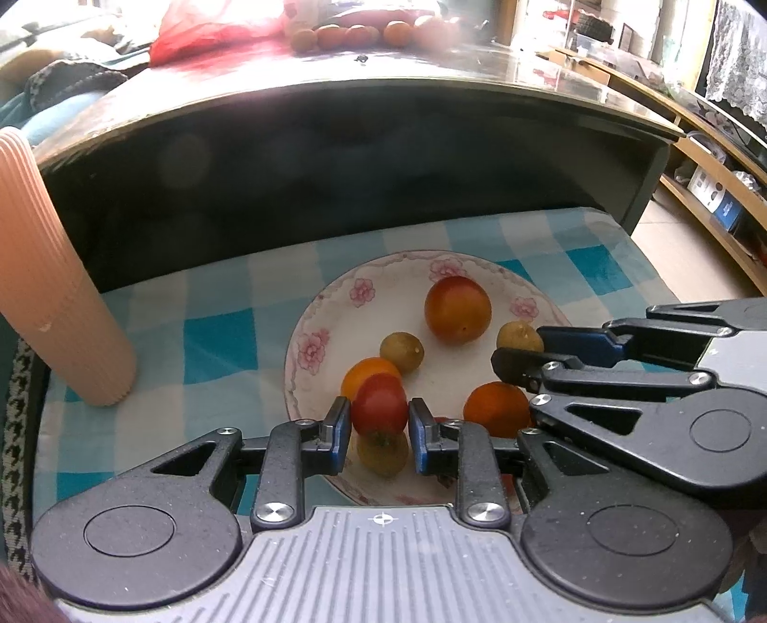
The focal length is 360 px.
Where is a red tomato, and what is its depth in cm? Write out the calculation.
Location: (379, 405)
Opposite edges: (377, 374), (380, 432)
Size in the image = √((380 − 377)² + (432 − 374)²) = 58 px
Actual size ≈ 2.5 cm
Depth = focal length × actual size / size in the image = 360 × 2.5 / 58 = 15.5 cm
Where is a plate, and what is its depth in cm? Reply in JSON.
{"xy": [374, 301], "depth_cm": 24.1}
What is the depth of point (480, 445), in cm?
9.1
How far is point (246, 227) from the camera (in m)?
0.257
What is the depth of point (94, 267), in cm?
23.0
